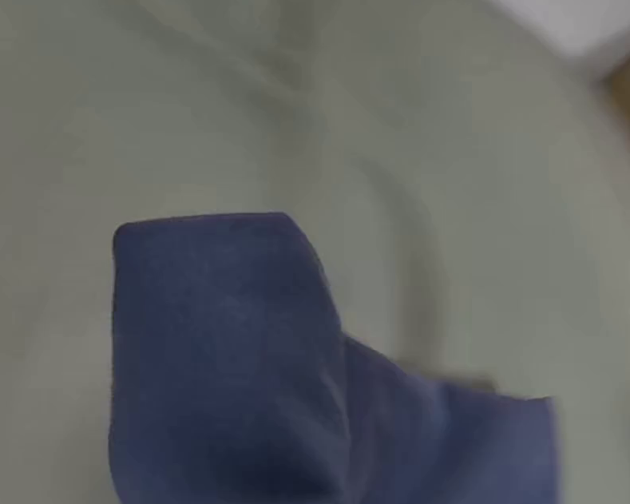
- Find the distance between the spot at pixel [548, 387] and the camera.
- About 240 millimetres.
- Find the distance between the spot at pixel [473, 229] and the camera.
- About 281 millimetres.
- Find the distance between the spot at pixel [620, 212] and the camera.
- About 477 millimetres.
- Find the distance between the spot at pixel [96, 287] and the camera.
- About 155 millimetres.
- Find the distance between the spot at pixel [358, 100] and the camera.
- About 302 millimetres.
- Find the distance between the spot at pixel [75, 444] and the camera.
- About 123 millimetres.
